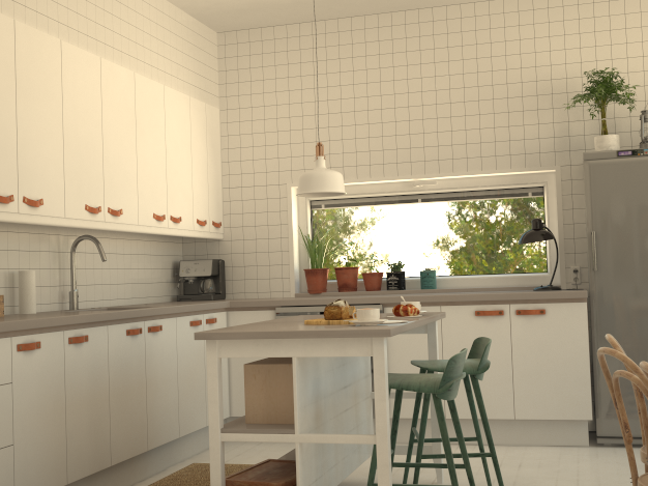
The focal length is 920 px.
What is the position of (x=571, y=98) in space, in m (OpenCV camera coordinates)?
(1.53, -0.89, 5.68)

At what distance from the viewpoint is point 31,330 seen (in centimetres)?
394

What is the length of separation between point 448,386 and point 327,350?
1.58ft

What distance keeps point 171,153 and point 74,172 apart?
122 cm

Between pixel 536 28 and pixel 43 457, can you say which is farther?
pixel 536 28

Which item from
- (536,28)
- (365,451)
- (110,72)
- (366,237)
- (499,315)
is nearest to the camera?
(365,451)

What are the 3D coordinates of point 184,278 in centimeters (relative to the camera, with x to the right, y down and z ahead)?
(-100, 25, 654)

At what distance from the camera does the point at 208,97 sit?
21.5 feet

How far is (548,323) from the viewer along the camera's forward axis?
5.53 metres

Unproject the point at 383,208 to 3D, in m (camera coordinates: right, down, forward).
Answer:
(0.42, -0.24, 6.58)

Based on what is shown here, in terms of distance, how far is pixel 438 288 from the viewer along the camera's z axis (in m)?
6.42

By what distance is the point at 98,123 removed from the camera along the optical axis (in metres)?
5.00

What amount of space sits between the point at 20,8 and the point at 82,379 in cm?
179

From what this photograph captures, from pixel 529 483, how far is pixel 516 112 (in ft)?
8.53

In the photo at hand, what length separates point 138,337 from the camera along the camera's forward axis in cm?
486

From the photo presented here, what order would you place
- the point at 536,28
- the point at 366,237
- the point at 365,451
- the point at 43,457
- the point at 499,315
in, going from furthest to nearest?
the point at 366,237 > the point at 536,28 > the point at 499,315 > the point at 365,451 > the point at 43,457

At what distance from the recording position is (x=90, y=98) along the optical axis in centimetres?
493

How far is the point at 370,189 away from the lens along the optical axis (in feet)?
21.5

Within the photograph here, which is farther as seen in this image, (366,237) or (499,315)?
(366,237)

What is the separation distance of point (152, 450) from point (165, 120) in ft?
6.77

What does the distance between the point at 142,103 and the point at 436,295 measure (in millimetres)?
2146

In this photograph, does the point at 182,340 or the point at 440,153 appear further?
the point at 440,153

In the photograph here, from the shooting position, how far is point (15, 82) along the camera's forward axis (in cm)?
427
